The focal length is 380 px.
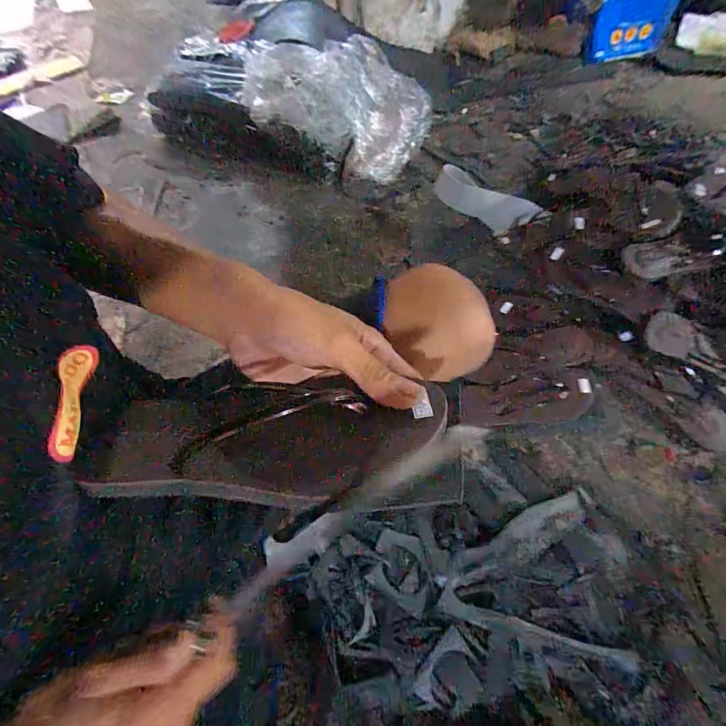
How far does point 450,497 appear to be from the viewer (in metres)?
0.60

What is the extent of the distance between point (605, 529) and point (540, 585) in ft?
0.43

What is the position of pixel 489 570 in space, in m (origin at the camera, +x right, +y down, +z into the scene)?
(0.184, 0.302, 0.561)

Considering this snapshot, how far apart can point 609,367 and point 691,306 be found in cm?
15.9

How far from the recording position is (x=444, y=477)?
2.030 feet

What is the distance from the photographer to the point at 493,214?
86.2cm

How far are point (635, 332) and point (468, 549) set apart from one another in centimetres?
46.0

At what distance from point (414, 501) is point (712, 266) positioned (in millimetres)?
612

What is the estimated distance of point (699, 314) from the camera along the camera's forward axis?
0.63 m

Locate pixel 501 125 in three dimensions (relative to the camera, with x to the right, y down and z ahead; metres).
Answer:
(0.396, -0.678, 1.100)

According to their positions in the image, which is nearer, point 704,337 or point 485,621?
point 485,621

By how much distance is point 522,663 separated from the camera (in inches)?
19.94

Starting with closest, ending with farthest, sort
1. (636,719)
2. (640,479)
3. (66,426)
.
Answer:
(66,426)
(636,719)
(640,479)

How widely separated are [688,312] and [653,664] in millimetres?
519

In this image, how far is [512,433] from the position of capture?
0.64 meters

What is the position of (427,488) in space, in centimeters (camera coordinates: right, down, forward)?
(10.3, 20.0, 61.2)

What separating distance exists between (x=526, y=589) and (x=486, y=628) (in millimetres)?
79

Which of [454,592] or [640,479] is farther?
[640,479]

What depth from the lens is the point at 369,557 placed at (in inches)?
22.46

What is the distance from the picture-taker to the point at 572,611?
52.9cm

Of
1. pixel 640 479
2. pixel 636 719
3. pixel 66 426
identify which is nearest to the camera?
pixel 66 426

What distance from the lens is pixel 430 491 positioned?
24.01 inches

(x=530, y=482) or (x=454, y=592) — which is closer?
(x=454, y=592)
